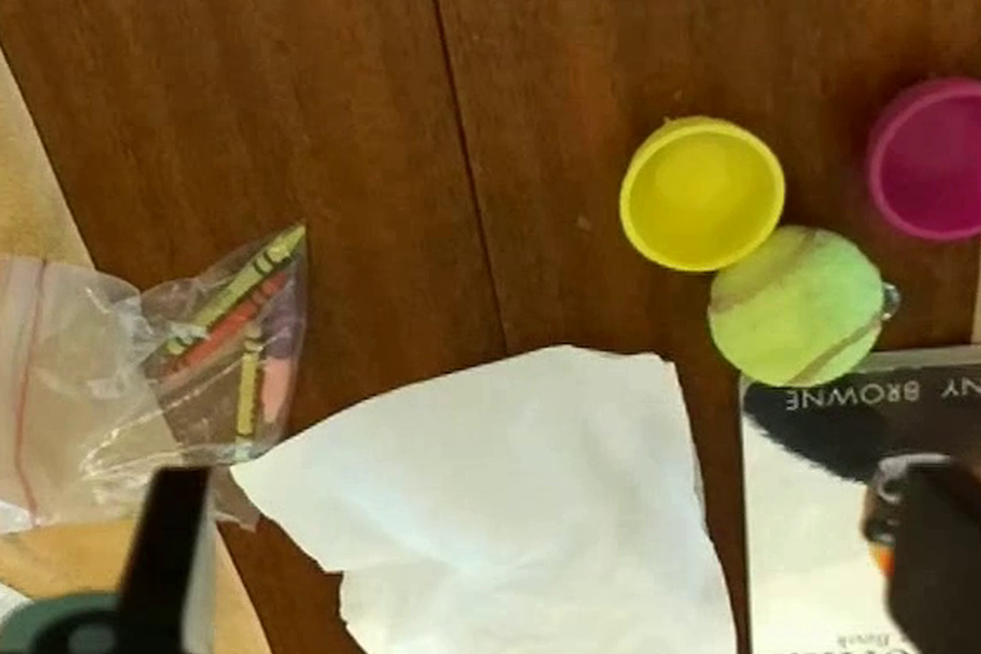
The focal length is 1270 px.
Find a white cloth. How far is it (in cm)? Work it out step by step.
Position in the image: (493, 492)
Opposite edges: (345, 579), (699, 498)
Apparent size = √((699 - 345)² + (579 - 498)²) = 363 px
Real size ≈ 16.8 cm
Distance = focal length × real size / apparent size = 1270 × 16.8 / 363 = 58.8 cm
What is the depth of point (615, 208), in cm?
51.0
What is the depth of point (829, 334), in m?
0.47
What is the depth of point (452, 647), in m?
0.62
